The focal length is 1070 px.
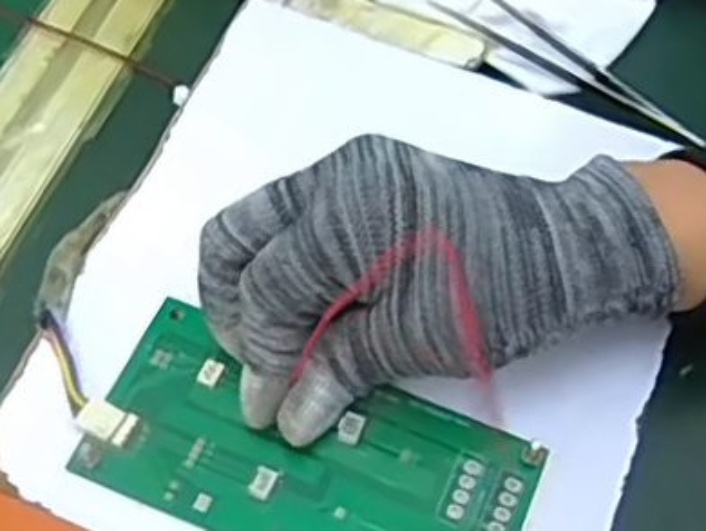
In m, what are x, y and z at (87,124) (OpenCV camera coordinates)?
(-0.103, -0.055, 0.421)

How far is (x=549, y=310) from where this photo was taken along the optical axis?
0.30 m

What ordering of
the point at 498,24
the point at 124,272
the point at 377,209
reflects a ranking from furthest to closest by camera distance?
the point at 498,24
the point at 124,272
the point at 377,209

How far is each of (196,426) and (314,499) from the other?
4.4 cm

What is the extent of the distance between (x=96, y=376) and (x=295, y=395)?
6.8 centimetres

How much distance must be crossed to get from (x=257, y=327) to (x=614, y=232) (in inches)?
4.23

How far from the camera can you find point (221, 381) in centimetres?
34.2

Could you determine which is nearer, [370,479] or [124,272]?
[370,479]

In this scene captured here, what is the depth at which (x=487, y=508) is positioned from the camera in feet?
1.06

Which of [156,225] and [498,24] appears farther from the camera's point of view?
[498,24]

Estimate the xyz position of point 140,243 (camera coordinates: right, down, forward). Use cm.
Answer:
(-7.3, -0.7, 37.3)

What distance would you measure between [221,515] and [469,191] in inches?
4.83

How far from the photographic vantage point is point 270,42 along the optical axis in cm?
41.7

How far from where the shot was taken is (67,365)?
34.1cm

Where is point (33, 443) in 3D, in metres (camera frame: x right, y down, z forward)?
(-0.098, 0.055, 0.333)

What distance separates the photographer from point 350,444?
1.089 feet

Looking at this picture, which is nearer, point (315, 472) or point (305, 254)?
point (305, 254)

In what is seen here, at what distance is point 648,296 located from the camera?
0.31 metres

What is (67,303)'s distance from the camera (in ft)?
1.16

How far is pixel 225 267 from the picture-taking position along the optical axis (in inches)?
12.32

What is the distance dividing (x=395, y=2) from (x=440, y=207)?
17.3 cm

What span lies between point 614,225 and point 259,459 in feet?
0.42

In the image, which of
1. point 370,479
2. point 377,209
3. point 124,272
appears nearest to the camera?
point 377,209
